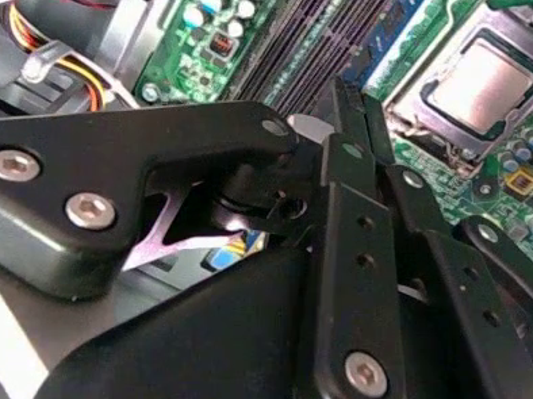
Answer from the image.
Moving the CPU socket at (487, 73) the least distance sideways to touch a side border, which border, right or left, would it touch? Right.
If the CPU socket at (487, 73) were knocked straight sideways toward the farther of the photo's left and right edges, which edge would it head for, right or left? Left.
